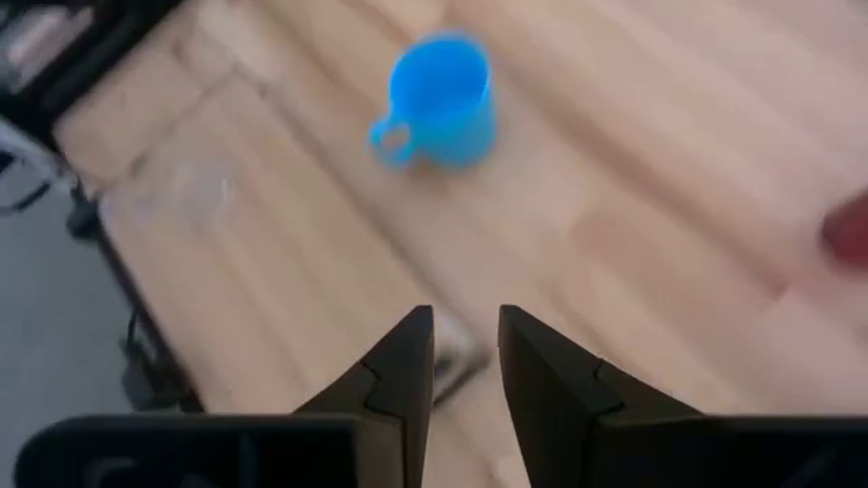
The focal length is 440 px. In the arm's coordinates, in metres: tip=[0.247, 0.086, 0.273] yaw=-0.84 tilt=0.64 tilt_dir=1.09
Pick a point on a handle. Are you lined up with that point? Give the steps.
Handle: pixel (396, 156)
Spot straight below the gripper: (526, 343)
Offset right in the picture ≈ -0.125 m
Offset up in the picture ≈ 0.193 m
Picture right, in the arm's axes = (cos(yaw), sin(yaw)) = (cos(-0.84), sin(-0.84)) = (0.667, -0.745)
Picture up, in the arm's axes = (-sin(yaw), cos(yaw)) = (0.745, 0.667)
Move = offset right × picture right + offset up × picture up = -0.125 × (0.667, -0.745) + 0.193 × (0.745, 0.667) = (0.060, 0.222) m
Goal = tip + move = (0.247, 0.086) + (0.060, 0.222) = (0.307, 0.308) m
Length of the move = √(0.060² + 0.222²) = 0.230 m
Lined up (within 0.02 m)? 0.230 ≥ 0.02, so no
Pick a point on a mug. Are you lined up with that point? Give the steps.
Mug: pixel (441, 99)
Spot straight below the gripper: (526, 343)
Offset right in the picture ≈ -0.072 m
Offset up in the picture ≈ 0.240 m
Picture right, in the arm's axes = (cos(yaw), sin(yaw)) = (cos(-0.84), sin(-0.84)) = (0.667, -0.745)
Picture up, in the arm's axes = (-sin(yaw), cos(yaw)) = (0.745, 0.667)
Move = offset right × picture right + offset up × picture up = -0.072 × (0.667, -0.745) + 0.240 × (0.745, 0.667) = (0.131, 0.214) m
Goal = tip + move = (0.247, 0.086) + (0.131, 0.214) = (0.378, 0.300) m
Length of the move = √(0.131² + 0.214²) = 0.251 m
Lined up (within 0.02 m)? 0.251 ≥ 0.02, so no
